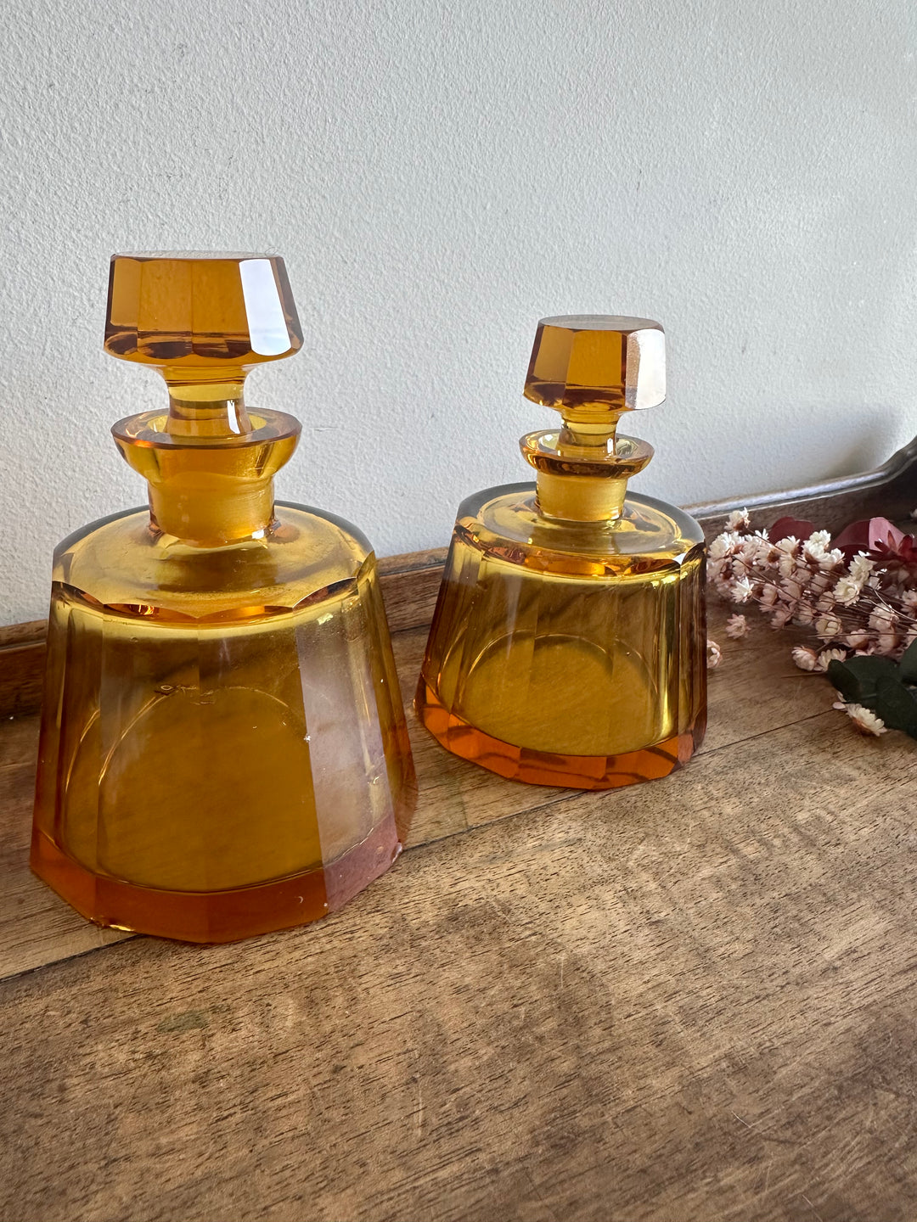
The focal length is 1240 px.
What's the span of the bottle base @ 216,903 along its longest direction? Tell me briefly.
88 millimetres or so.

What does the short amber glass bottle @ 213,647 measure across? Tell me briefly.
About 85 millimetres across.

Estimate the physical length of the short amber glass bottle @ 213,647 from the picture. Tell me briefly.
Estimated 173 millimetres.

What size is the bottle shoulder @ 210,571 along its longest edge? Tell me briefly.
Maybe 81 millimetres.

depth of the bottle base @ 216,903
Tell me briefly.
Somewhere near 313 millimetres.

